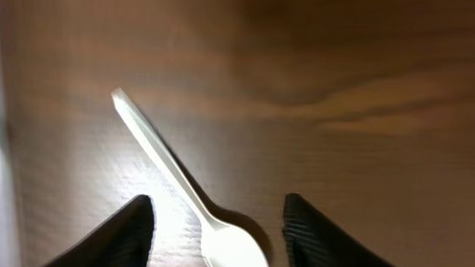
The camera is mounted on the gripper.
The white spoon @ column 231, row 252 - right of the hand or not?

Yes.

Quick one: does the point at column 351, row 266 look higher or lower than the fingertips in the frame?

Lower.

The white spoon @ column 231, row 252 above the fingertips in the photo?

No.

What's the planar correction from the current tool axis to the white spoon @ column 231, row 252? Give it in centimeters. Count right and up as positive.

(1.3, -10.3)

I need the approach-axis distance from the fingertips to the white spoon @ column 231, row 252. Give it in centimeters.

6.9

